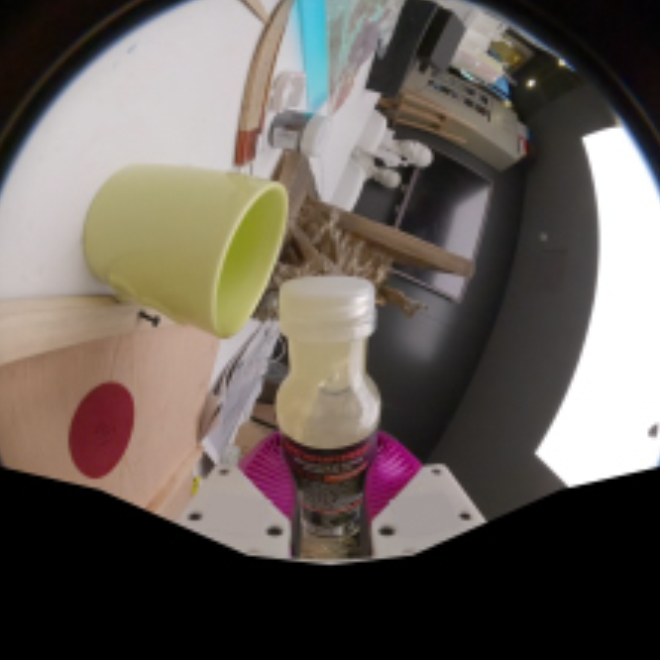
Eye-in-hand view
1. Work out how far the pale green cup at [185, 245] is from the spot at [283, 266].
Approx. 32 centimeters.
2. Farther one, the spot at [506, 405] or the pale green cup at [185, 245]?
The spot at [506, 405].
3. Say the depth of the spot at [453, 144].
Approx. 210 centimeters.
